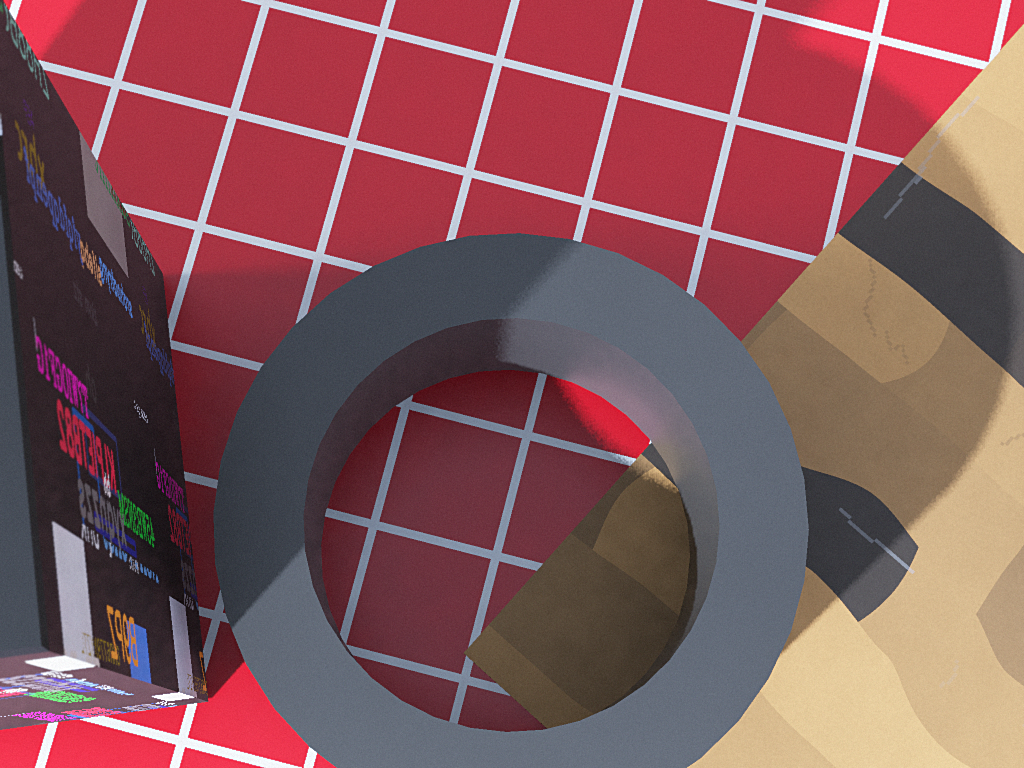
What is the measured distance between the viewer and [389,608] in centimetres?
41.2

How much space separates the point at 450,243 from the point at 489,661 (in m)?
0.089

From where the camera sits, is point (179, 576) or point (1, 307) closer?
point (1, 307)

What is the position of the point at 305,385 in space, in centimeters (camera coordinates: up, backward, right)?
(0.0, -37.1, -3.8)

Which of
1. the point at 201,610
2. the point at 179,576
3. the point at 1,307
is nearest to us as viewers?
the point at 1,307

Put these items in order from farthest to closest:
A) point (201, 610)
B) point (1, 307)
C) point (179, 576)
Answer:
point (201, 610), point (179, 576), point (1, 307)

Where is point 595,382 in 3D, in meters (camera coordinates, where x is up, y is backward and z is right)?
(0.000, -0.411, 0.017)

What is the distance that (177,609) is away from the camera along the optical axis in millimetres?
377

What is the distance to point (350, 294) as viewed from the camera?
1.229 ft

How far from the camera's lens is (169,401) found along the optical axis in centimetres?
40.6

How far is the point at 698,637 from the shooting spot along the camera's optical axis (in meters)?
0.364

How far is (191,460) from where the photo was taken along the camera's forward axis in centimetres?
41.7

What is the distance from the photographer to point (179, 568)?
38.7 cm

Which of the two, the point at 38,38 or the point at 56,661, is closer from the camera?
the point at 56,661

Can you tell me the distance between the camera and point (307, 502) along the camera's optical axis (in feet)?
1.219

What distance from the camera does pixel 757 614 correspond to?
0.365 m

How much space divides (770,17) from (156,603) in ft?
0.622

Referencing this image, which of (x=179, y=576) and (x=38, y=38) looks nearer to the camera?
(x=179, y=576)

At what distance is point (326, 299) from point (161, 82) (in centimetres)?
8.6

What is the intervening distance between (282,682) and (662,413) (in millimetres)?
91

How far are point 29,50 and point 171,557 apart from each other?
0.119 m

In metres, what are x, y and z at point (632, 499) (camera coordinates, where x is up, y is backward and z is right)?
(-0.024, -0.417, 0.025)

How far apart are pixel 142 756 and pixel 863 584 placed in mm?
151
